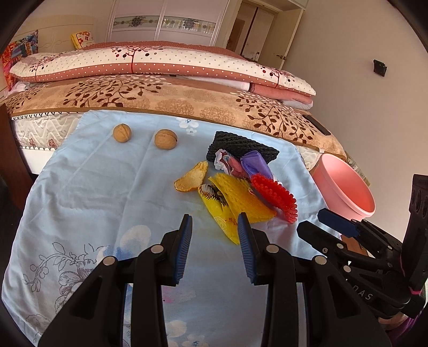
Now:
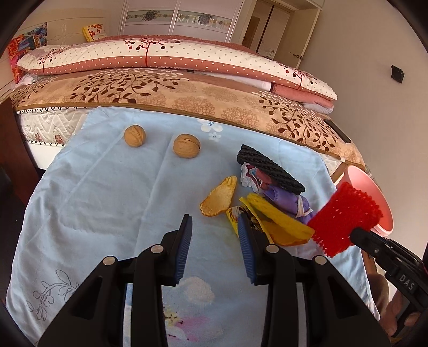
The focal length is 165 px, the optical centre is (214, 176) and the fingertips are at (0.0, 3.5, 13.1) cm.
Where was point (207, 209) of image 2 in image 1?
[181, 186]
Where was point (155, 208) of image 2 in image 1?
[138, 189]
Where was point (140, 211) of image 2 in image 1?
[126, 192]
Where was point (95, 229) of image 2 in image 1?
[89, 207]
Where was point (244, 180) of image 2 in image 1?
[217, 164]
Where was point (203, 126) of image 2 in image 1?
[182, 123]
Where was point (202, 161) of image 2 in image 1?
[179, 151]
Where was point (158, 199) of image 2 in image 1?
[141, 182]
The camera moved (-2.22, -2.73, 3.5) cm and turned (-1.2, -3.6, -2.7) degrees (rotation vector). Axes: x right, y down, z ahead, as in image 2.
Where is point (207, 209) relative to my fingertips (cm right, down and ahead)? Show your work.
Same point in image 1: (181, 186)
Lens distortion: small
Corrected for the turn = (181, 186) rotated by (1.2, 3.6, 2.7) degrees = (191, 181)
Disparity in y = 181 - 209 = -28 px
Pixels from centre = 181 - 176 = 5 px
Depth = (focal length * move down - pixels from centre * move ahead) / disparity = (165 * (-2.73) - 5 * 3.5) / (-28) = (-450.45 - 17.5) / (-28) = -467.95 / (-28) = 16.7 cm
Right of the camera ≈ -0.7 cm
Down from the camera ≈ 3.5 cm
From the fingertips = (right, down, depth) - fingertips = (-0.7, 3.5, 16.7) - (0.0, 3.5, 13.1) = (-0.7, 0.0, 3.6) cm
Would closing now pinch that exact spot? no
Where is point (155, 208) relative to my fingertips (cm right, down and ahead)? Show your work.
Same point in image 1: (138, 189)
Lens distortion: small
Corrected for the turn = (138, 189) rotated by (1.2, 3.6, 2.7) degrees = (150, 182)
Disparity in y = 182 - 208 = -26 px
Pixels from centre = 182 - 176 = 6 px
Depth = (focal length * move down - pixels from centre * move ahead) / disparity = (165 * (-2.73) - 6 * 3.5) / (-26) = (-450.45 - 21) / (-26) = -471.45 / (-26) = 18.1 cm
Right of the camera ≈ -6.8 cm
Down from the camera ≈ 3.8 cm
From the fingertips = (right, down, depth) - fingertips = (-6.8, 3.8, 18.1) - (0.0, 3.5, 13.1) = (-6.8, 0.3, 5.0) cm
Would closing now pinch that exact spot? no
